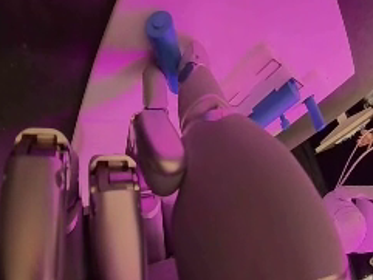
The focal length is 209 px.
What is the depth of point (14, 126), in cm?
11.7
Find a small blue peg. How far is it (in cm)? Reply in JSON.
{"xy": [161, 37], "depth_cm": 9.9}
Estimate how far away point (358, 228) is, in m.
0.30
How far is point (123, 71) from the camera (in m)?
0.12
